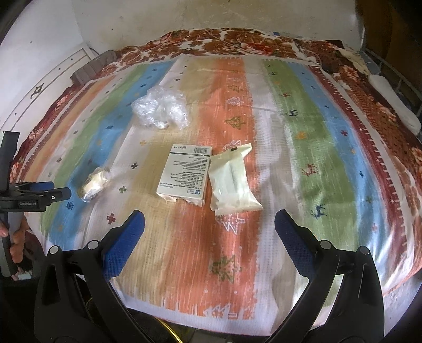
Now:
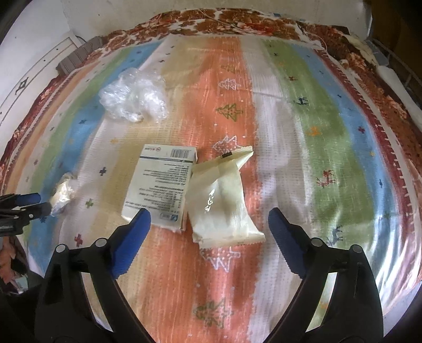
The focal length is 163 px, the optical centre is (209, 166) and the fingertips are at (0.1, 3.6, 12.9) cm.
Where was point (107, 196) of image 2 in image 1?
[139, 183]
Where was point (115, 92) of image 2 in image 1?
[146, 104]
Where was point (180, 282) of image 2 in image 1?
[200, 243]
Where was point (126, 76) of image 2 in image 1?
[154, 91]
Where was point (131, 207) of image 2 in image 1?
[165, 186]
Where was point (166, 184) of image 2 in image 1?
[191, 170]
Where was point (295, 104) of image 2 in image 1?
[286, 115]
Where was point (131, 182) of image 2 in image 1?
[164, 169]
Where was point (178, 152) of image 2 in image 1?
[199, 149]
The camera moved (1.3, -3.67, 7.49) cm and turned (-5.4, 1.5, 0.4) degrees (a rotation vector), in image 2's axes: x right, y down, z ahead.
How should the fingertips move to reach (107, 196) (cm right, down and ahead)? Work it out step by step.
In image 1: (139, 183)
Lens distortion: too large to triangulate
Estimated depth ≈ 19.2 cm
Right of the camera ≈ -14.3 cm
Down from the camera ≈ 4.2 cm
From the fingertips = (right, down, depth) − fingertips = (-14.3, 4.2, 19.2) − (0.1, 3.6, 12.9) = (-14.4, 0.6, 6.3) cm
Would closing now pinch that exact spot? no
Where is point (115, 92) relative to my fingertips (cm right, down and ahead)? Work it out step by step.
In image 1: (146, 104)
Lens distortion: too large to triangulate
Estimated depth ≈ 21.3 cm
Right of the camera ≈ -15.4 cm
Down from the camera ≈ -12.2 cm
From the fingertips = (right, down, depth) − fingertips = (-15.4, -12.2, 21.3) − (0.1, 3.6, 12.9) = (-15.5, -15.8, 8.4) cm
Would closing now pinch that exact spot? no
